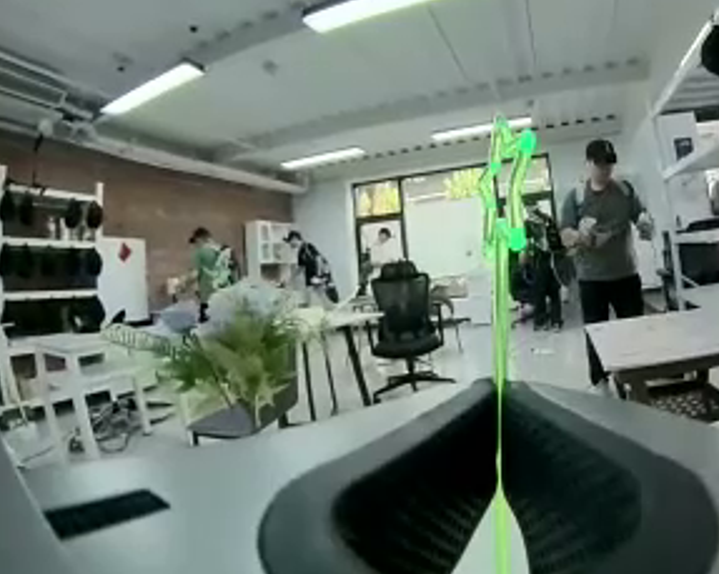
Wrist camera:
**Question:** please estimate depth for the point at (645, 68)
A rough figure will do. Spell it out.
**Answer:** three hundred thirty-one centimetres

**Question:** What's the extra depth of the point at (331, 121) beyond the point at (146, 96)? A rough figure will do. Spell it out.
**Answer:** one hundred seventy-nine centimetres

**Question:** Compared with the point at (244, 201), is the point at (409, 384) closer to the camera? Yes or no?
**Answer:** yes

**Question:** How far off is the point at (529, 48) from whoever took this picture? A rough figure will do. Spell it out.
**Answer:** three hundred thirty-two centimetres

